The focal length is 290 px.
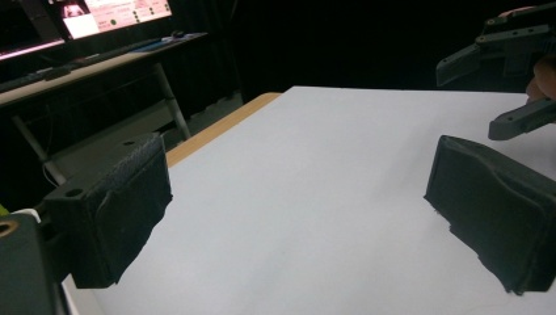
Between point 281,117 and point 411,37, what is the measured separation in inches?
28.21

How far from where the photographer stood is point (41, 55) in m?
1.344

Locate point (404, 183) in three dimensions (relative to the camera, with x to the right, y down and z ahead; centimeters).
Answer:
(14.5, 2.9, 32.5)

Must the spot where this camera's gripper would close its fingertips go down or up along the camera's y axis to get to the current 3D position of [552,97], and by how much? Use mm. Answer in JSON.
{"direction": "up", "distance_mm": 47}

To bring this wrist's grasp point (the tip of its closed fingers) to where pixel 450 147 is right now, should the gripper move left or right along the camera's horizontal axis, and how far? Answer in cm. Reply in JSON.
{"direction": "right", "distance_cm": 4.2}

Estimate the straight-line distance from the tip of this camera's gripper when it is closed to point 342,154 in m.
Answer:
0.301

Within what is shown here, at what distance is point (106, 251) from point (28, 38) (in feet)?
5.701

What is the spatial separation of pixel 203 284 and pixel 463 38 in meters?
1.003

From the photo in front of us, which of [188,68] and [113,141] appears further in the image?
[188,68]

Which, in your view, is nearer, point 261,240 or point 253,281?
point 253,281

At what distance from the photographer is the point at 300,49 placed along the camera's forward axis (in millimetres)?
1403

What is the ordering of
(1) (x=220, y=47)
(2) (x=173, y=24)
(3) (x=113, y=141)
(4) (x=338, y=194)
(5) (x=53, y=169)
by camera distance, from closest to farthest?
(4) (x=338, y=194), (5) (x=53, y=169), (3) (x=113, y=141), (2) (x=173, y=24), (1) (x=220, y=47)

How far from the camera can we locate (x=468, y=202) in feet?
0.260

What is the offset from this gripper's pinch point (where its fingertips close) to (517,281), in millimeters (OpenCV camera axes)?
(47, 27, -45)

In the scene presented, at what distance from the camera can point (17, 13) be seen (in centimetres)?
124.8

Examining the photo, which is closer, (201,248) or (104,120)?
(201,248)

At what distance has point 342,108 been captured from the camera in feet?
1.737

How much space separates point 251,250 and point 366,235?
4.51 inches

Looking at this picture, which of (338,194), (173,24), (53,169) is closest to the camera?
(338,194)

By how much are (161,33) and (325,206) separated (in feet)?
7.205

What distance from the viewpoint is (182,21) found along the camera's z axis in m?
2.185

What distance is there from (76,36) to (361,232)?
1.718m

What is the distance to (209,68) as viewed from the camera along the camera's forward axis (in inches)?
97.60

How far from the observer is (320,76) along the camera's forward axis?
1.401 metres

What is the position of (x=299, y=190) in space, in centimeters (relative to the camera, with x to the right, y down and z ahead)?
(2.7, 4.1, 35.1)

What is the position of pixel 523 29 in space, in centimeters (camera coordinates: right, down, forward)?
(21.5, -11.2, 24.7)

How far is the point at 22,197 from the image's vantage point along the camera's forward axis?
66.45 inches
